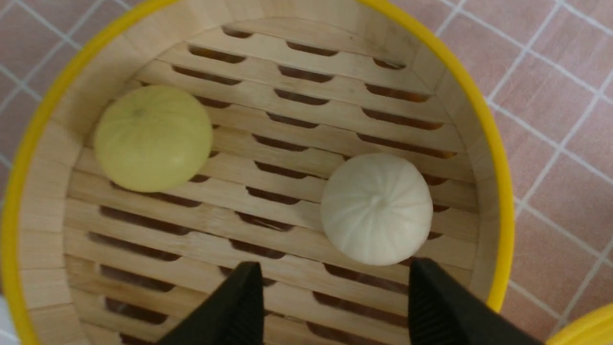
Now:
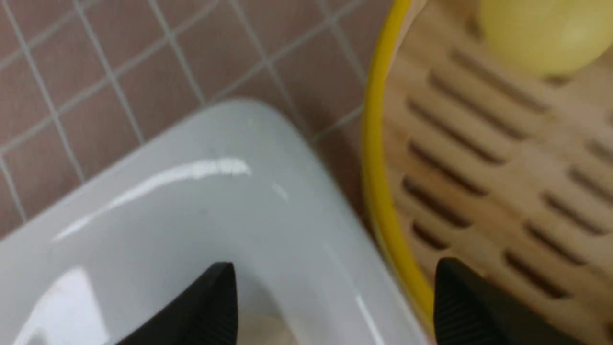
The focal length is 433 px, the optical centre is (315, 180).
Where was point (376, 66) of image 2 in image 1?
[15, 234]
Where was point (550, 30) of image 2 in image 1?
[157, 151]
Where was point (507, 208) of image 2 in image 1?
[193, 291]
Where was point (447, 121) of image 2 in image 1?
[123, 238]
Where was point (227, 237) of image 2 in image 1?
out of view
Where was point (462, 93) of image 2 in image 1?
[128, 211]
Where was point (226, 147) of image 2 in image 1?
out of view
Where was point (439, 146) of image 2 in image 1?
[124, 260]
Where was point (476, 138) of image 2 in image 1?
[152, 243]
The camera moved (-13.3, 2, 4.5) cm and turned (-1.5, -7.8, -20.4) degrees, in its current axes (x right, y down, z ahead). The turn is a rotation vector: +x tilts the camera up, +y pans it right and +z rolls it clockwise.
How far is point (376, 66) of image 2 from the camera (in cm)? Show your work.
Same point in image 1: (15, 234)
Lens distortion: small
Corrected for the turn = (15, 234) rotated by (1.5, 7.8, 20.4) degrees = (96, 129)
Disparity in x = 96 - 376 = -280 px
Pixels from centre = 96 - 315 = -219 px
Depth = (focal length * move right - pixels from centre * move ahead) / disparity = (433 * (-13.3) - (-219) * 4.5) / (-280) = (-5758.9 - (-985.5)) / (-280) = -4773.4 / (-280) = 17.0 cm
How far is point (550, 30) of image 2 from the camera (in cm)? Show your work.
Same point in image 1: (157, 151)
Lens distortion: small
Corrected for the turn = (157, 151) rotated by (1.5, 7.8, 20.4) degrees = (240, 100)
Disparity in x = 240 - 550 = -310 px
Pixels from centre = 240 - 315 = -75 px
Depth = (focal length * move right - pixels from centre * move ahead) / disparity = (433 * (-13.3) - (-75) * 4.5) / (-310) = (-5758.9 - (-337.5)) / (-310) = -5421.4 / (-310) = 17.5 cm
